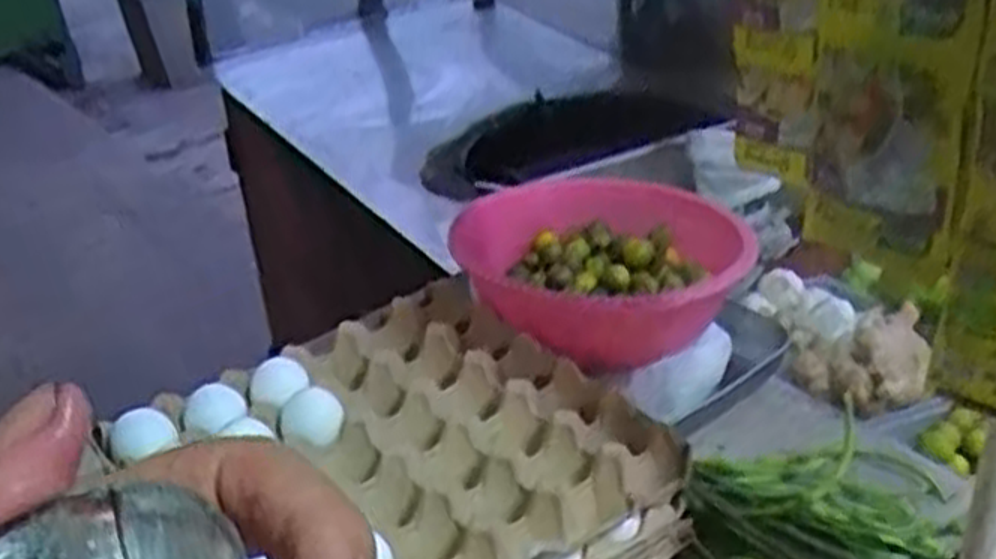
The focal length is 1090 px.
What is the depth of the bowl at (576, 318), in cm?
89.2
